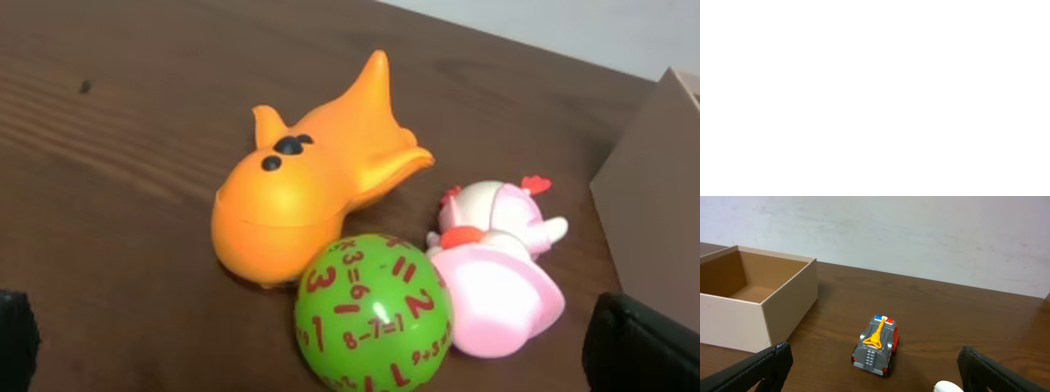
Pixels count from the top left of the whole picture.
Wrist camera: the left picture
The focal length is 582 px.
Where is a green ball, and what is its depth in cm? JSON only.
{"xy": [372, 319], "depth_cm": 21.3}
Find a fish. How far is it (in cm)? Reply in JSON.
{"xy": [306, 170], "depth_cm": 25.5}
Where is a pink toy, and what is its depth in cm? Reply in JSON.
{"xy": [496, 269], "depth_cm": 25.3}
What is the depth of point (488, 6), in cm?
58.0
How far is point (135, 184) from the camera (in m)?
0.32
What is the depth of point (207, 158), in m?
0.35
